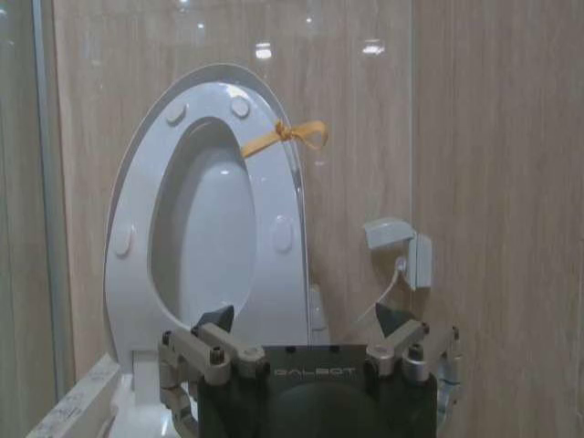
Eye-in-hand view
The camera is separated from the surface at column 14, row 70 by thirty-one inches.
The camera is separated from the surface at column 122, row 312 by twenty-one inches.
The camera is separated from the surface at column 262, row 143 by twenty-two inches.
The camera is separated from the surface at column 194, row 76 by twenty-five inches.
The camera is separated from the surface at column 322, row 178 by thirty-four inches.
The camera is separated from the surface at column 395, row 116 by thirty-three inches.
